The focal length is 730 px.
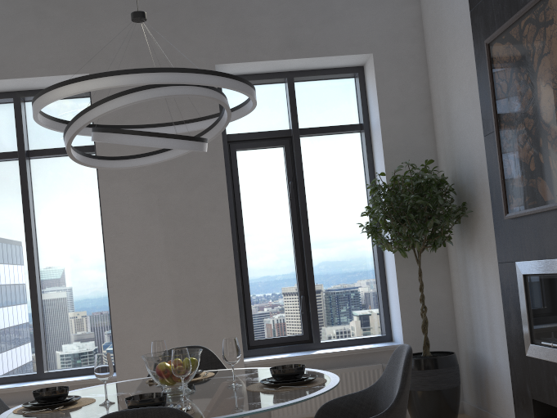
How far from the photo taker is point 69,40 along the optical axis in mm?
5812

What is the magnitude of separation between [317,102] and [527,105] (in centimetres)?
298

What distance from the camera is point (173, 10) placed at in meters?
5.92

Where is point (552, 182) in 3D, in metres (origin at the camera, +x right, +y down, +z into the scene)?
(1.29, -0.13, 3.43)

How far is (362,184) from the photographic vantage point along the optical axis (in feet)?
21.0

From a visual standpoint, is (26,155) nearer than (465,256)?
No

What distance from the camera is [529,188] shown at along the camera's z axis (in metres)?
3.67

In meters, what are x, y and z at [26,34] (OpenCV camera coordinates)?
(-1.99, -1.37, 5.78)

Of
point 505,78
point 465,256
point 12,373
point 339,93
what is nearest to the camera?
point 505,78

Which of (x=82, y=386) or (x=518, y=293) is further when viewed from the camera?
(x=82, y=386)

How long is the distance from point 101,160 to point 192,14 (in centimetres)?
276

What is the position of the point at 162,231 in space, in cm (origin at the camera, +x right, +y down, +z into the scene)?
(-92, 18, 573)

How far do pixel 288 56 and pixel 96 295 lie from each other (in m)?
2.56

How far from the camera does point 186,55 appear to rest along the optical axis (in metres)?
5.89

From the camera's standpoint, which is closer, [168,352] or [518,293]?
[168,352]

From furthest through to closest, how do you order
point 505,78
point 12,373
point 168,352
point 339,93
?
point 339,93, point 12,373, point 505,78, point 168,352

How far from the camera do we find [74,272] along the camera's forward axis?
608 centimetres

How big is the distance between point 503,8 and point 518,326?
1.70m

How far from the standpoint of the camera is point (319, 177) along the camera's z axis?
6379 millimetres

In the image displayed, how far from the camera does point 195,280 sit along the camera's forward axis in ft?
18.7

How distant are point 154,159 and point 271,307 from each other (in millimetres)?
2838

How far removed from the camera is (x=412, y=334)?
5.85 meters

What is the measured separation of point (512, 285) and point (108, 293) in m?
3.35
